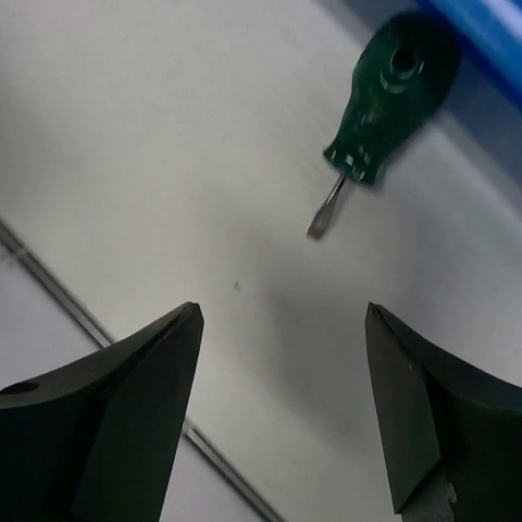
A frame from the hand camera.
Q1. If a grasp were aimed at the exact centre of this view, on which side of the screwdriver at (407,65) would the gripper close, right or left?
1: right
2: left
A1. 2

Q2. Someone who gets it wrong says the screwdriver at (407,65) is on which side of the gripper in the camera view, right or left?
1: left
2: right
A2. 1

